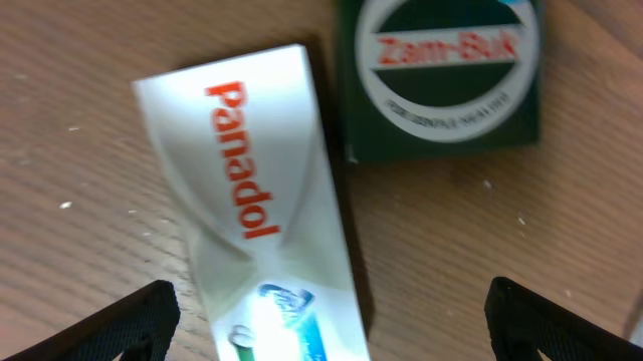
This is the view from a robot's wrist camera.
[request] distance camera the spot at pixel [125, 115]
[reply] 11.8 cm.
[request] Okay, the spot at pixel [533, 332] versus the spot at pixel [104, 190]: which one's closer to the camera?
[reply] The spot at pixel [533, 332].
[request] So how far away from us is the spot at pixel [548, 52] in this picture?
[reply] 12.6 cm.
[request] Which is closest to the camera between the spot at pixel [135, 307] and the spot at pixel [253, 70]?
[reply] The spot at pixel [135, 307].
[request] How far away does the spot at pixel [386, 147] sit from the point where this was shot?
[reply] 10.2 cm.
